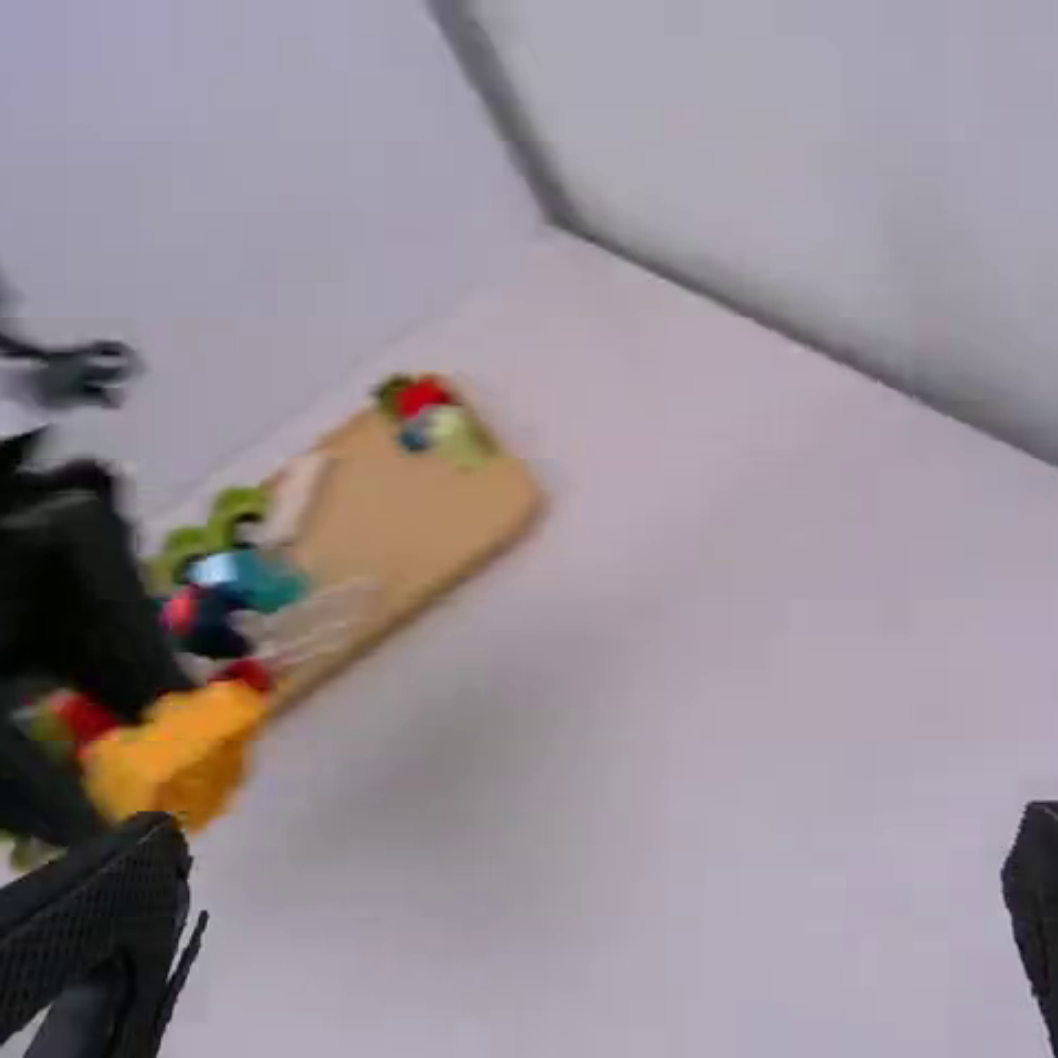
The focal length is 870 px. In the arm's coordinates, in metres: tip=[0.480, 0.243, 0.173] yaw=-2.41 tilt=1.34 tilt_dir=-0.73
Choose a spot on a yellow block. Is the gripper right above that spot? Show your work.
Yellow block: pixel (181, 761)
Where the gripper would land: below the image
Error right in the image: about -0.129 m
Error up in the image: about 0.072 m
Image right, in the arm's axes = (cos(yaw), sin(yaw)) = (cos(-2.41), sin(-2.41)) = (-0.744, -0.668)
Image up, in the arm's axes = (-sin(yaw), cos(yaw)) = (0.668, -0.744)
Move = error right * image right + error up * image up = -0.129 * (-0.744, -0.668) + 0.072 * (0.668, -0.744) = (0.144, 0.033) m
Target = tip + move = (0.480, 0.243) + (0.144, 0.033) = (0.624, 0.276) m
Distance to move = sqrt(0.144^2 + 0.033^2) = 0.148 m
Lined up (within 0.02 m)? 0.148 >= 0.02, so no
